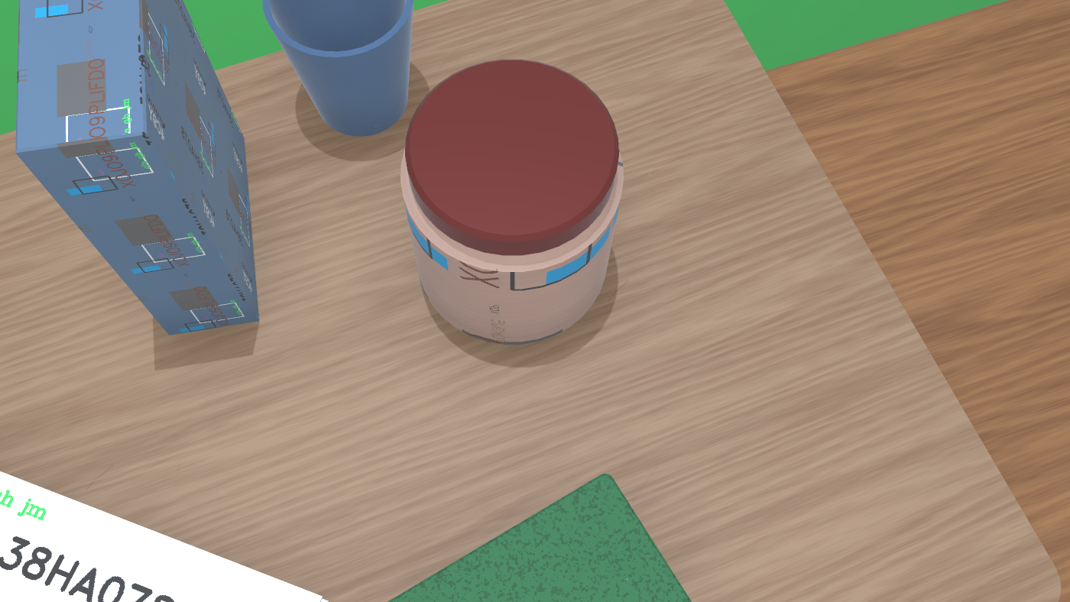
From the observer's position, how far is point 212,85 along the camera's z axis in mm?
440

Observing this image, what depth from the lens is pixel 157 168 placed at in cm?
33.8

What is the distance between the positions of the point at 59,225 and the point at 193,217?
149 millimetres

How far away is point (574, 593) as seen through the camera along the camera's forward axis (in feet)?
1.251

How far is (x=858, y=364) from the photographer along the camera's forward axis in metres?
0.460

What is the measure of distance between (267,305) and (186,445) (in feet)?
0.234

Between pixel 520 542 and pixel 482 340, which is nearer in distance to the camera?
pixel 520 542

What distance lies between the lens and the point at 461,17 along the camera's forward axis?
0.533 m

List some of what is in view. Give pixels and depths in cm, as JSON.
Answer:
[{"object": "cup", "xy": [354, 76], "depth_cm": 44.6}, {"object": "jar", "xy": [511, 199], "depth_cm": 37.4}]

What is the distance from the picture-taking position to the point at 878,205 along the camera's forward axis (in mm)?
495

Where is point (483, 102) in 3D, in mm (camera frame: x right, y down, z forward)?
(-20, -76, 391)

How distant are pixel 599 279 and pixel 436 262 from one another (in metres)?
0.079

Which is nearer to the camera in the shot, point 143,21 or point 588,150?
point 143,21

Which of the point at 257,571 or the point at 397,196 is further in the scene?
the point at 397,196

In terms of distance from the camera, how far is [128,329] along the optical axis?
18.10 inches

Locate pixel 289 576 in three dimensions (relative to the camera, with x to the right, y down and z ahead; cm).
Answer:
(-10.1, 11.3, 41.8)

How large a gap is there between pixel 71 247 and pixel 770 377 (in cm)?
32.9

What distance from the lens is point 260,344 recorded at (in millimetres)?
458
